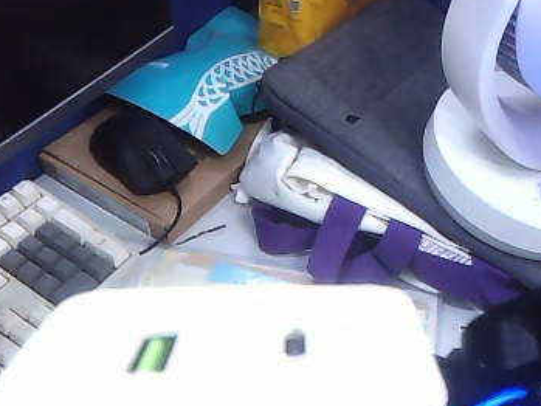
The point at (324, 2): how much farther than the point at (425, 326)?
Subtracting the depth of the point at (425, 326) from that of the point at (324, 2) gives 17.7 cm.

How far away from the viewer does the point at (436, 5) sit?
The point at (436, 5) lies at roughly 85.8 cm from the camera.

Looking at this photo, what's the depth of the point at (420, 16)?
The camera is separated from the point at (420, 16) by 83.0 cm.

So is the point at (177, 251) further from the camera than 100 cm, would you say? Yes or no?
no

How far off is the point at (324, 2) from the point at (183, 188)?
The distance of the point at (183, 188) from the point at (324, 2) is about 26.5 cm.

